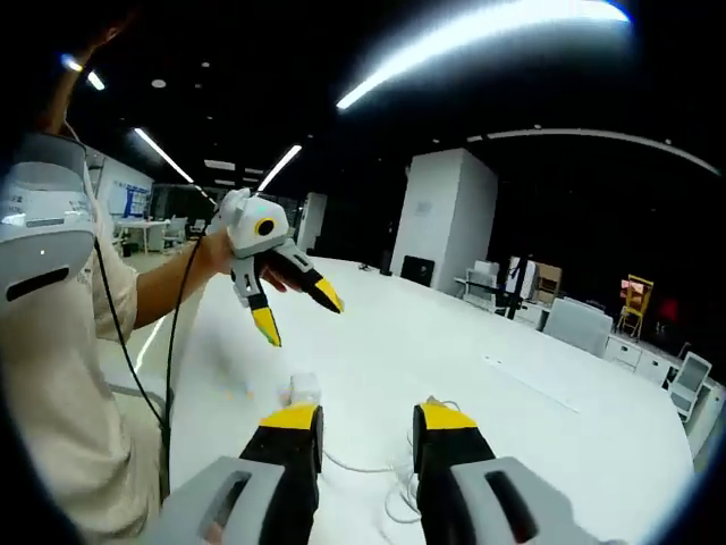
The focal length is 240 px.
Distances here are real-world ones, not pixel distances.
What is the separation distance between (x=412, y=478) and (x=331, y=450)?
0.285ft

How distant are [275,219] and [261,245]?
0.040 m

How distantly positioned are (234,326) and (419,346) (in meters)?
0.399

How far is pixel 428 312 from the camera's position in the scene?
33.39 inches

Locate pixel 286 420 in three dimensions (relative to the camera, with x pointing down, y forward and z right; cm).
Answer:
(5.4, 8.4, -3.2)

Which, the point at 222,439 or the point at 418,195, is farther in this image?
the point at 418,195

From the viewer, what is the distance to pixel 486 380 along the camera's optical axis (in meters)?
0.401

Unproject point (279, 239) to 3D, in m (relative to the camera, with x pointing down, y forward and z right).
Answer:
(-0.067, 0.313, -0.118)

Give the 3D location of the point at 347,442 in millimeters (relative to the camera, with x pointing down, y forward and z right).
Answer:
(167, 220, -19)

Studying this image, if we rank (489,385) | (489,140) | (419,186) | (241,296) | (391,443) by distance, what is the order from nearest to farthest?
(391,443) → (241,296) → (489,385) → (489,140) → (419,186)

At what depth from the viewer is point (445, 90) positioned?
1.742 m

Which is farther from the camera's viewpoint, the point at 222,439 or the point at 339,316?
the point at 339,316

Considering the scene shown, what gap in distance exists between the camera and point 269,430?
7.5 centimetres

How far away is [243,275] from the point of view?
0.282 meters

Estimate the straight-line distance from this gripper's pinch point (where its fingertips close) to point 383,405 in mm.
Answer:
200

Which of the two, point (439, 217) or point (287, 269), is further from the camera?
point (439, 217)

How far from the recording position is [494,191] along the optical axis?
3.016 m

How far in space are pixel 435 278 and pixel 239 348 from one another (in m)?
2.791

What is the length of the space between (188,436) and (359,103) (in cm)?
324.4

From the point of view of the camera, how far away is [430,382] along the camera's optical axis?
377mm

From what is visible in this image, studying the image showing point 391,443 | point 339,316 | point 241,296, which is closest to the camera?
point 391,443

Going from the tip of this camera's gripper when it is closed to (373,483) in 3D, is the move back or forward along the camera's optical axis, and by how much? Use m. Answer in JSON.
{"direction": "forward", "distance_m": 0.041}

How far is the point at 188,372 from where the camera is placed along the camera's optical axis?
248mm

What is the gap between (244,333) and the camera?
41.2 centimetres

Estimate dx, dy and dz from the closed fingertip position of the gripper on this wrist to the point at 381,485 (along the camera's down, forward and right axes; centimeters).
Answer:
(12.8, 3.9, 0.4)

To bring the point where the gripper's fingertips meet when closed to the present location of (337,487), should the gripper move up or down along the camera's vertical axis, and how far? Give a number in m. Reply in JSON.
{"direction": "down", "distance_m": 0.122}

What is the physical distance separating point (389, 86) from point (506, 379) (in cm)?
279.2
